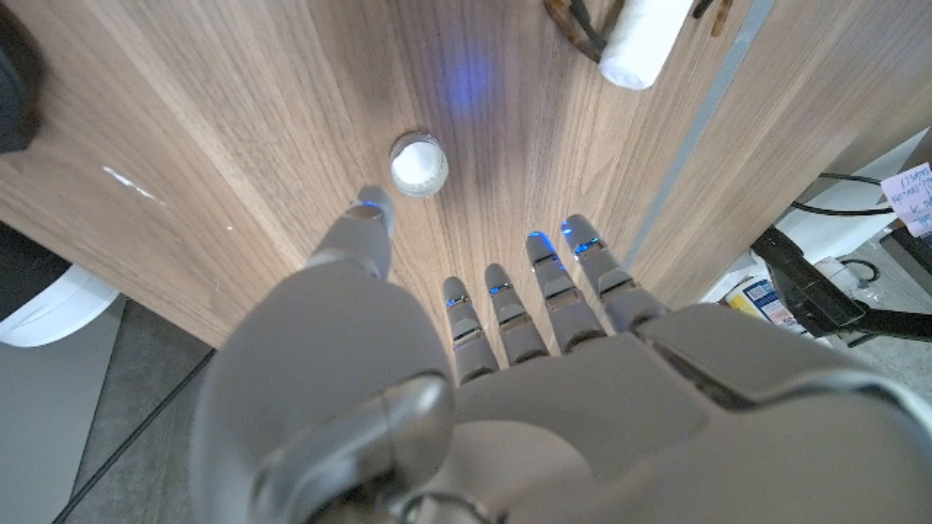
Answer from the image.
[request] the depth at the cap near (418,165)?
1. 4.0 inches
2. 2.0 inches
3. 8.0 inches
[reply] 3
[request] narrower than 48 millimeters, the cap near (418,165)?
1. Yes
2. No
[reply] 1
